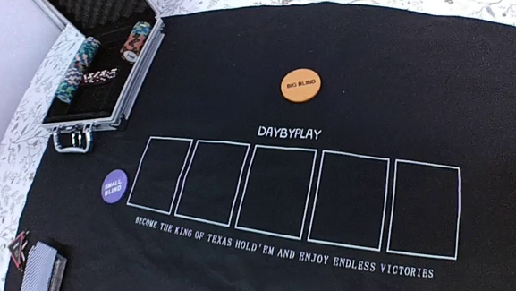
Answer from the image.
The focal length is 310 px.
### Hey, how wide's the orange disc at x=300, y=83? Round it.
Approximately 5 cm.

### If I'm looking through this camera, how far away is the purple disc at x=114, y=188? Round it.
Approximately 36 cm.

